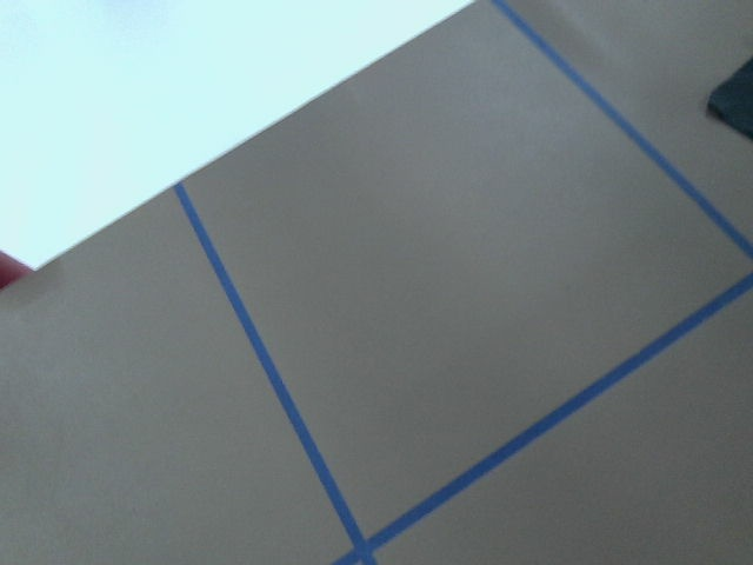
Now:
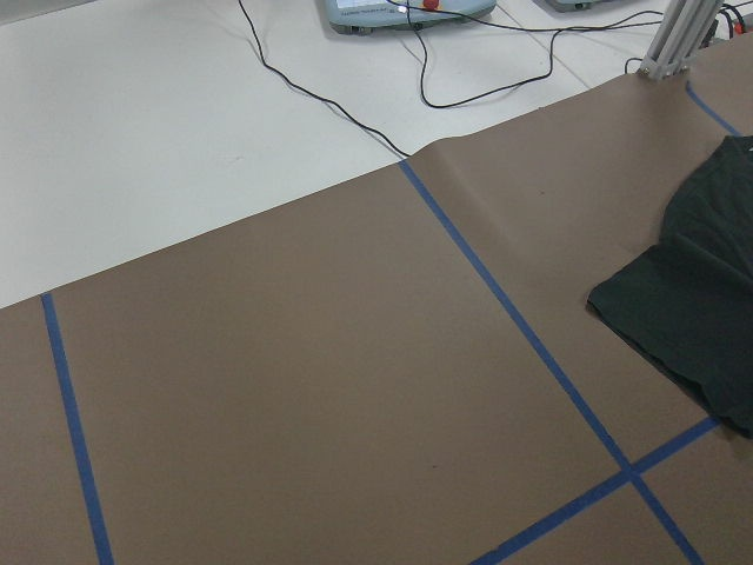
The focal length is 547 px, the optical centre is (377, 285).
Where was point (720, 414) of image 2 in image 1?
out of view
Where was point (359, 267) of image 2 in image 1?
[459, 110]
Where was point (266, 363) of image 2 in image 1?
[385, 215]
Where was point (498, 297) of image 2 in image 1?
[609, 116]
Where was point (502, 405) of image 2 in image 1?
[628, 221]
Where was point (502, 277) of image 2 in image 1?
[612, 95]
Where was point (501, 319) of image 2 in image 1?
[616, 138]
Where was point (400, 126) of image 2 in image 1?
out of view
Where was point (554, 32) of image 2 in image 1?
out of view
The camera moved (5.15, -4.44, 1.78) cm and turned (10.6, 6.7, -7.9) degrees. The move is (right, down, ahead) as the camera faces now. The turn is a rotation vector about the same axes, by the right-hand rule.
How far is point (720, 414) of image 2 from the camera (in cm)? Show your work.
In image 1: out of view, so can't triangulate
Estimated depth ≈ 48.2 cm
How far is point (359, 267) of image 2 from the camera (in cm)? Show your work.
In image 1: (459, 110)
Lens distortion: small
Corrected for the turn = (459, 110) rotated by (-10.6, -6.7, 7.9) degrees = (408, 226)
Shift in x = 408 − 359 = 49 px
Pixels from centre = 408 − 377 = 31 px
Depth = (focal length × move right − pixels from centre × move ahead) / shift = (547 × 5.15 − 31 × 1.78) / 49 = (2817.05 − 55.18) / 49 = 2761.87 / 49 = 56.4 cm
